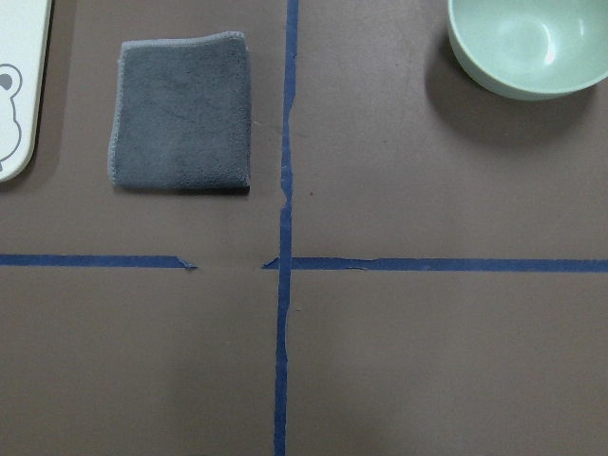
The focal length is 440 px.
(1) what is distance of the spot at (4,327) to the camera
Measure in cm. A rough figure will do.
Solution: 37 cm
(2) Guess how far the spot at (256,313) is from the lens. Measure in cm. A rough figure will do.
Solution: 36 cm
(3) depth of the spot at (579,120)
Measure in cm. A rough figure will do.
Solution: 35 cm
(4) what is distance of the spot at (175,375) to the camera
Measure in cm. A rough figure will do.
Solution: 36 cm
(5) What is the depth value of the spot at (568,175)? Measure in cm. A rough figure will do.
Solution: 35 cm
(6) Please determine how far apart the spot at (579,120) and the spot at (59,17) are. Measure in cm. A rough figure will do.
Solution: 46 cm
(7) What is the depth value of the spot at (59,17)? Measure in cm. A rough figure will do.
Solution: 40 cm
